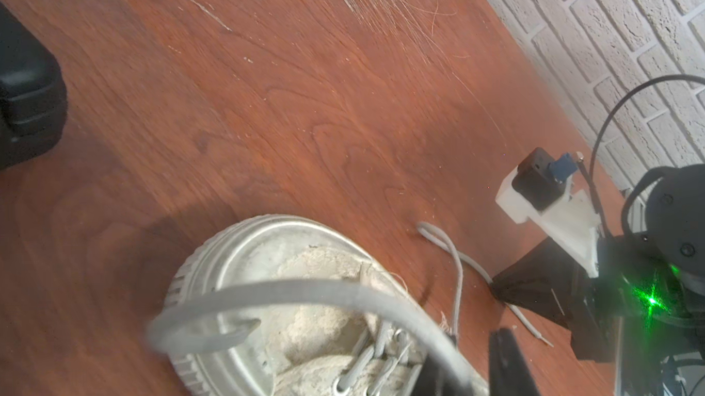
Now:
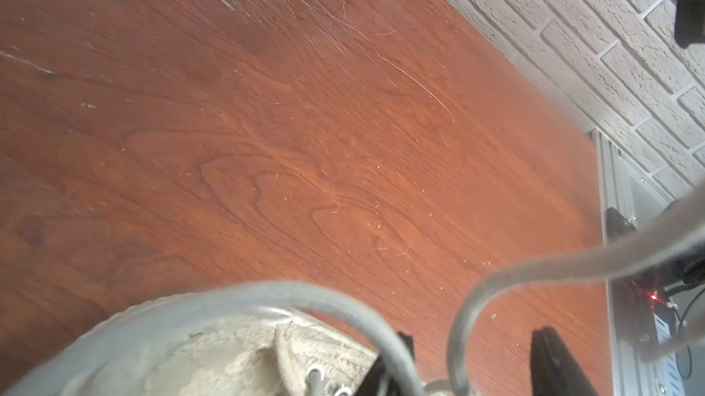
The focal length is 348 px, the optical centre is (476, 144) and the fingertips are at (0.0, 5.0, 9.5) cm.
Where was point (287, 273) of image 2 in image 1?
[360, 230]
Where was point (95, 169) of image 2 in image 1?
[245, 108]
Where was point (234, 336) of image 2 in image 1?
[335, 259]
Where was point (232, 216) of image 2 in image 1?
[329, 172]
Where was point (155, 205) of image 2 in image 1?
[278, 148]
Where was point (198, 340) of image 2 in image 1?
[313, 252]
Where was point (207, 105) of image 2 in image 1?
[324, 81]
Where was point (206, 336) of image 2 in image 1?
[318, 251]
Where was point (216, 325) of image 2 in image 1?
[325, 246]
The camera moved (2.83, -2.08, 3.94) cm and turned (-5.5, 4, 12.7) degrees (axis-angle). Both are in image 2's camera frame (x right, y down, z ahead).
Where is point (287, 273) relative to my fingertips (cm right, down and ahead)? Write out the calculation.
Match in image 1: (360, 230)
Lens distortion: small
With the camera's turn undone = (360, 230) rotated by (5.5, -4, -12.7) degrees = (354, 223)
Disparity in x = 354 - 287 = 67 px
Pixels from centre = 354 - 476 = -122 px
Depth = (focal length × move right - pixels from centre × move ahead) / disparity = (348 × 2.83 - (-122) × 3.94) / 67 = (984.84 - (-480.68)) / 67 = 1465.52 / 67 = 21.9 cm
Right of the camera ≈ -11.9 cm
Down from the camera ≈ 7.6 cm
From the fingertips = (right, down, depth) - fingertips = (-11.9, 7.6, 21.9) - (0.0, 5.0, 9.5) = (-11.9, 2.6, 12.4) cm
Between the fingers? no
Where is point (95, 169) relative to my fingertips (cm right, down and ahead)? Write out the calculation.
Match in image 1: (245, 108)
Lens distortion: small
With the camera's turn undone = (245, 108) rotated by (5.5, -4, -12.7) degrees = (200, 129)
Disparity in x = 200 - 95 = 105 px
Pixels from centre = 200 - 476 = -276 px
Depth = (focal length × move right - pixels from centre × move ahead) / disparity = (348 × 2.83 - (-276) × 3.94) / 105 = (984.84 - (-1087.44)) / 105 = 2072.28 / 105 = 19.7 cm
Right of the camera ≈ -21.7 cm
Down from the camera ≈ 1.3 cm
From the fingertips = (right, down, depth) - fingertips = (-21.7, 1.3, 19.7) - (0.0, 5.0, 9.5) = (-21.7, -3.7, 10.2) cm
Between the fingers? no
